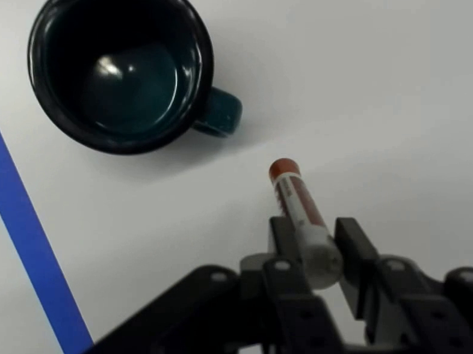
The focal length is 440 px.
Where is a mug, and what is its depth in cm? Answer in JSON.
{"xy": [120, 45], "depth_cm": 31.5}
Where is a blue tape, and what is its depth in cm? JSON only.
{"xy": [31, 233], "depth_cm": 33.9}
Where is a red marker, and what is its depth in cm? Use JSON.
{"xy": [320, 254], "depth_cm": 15.8}
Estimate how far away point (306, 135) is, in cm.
37.8
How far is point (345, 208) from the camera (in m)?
0.393
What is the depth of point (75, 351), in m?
0.357
